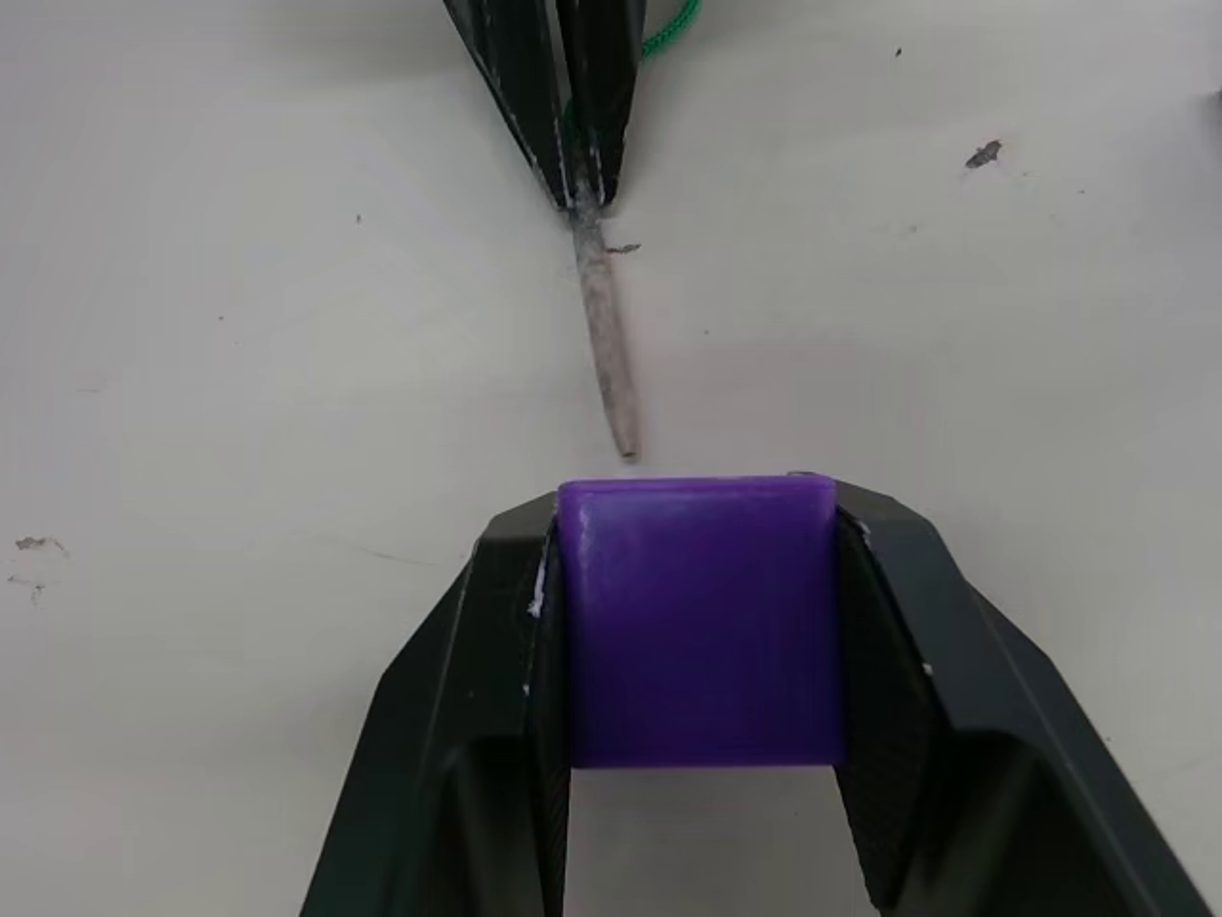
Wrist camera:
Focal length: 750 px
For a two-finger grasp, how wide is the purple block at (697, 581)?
1.1 inches
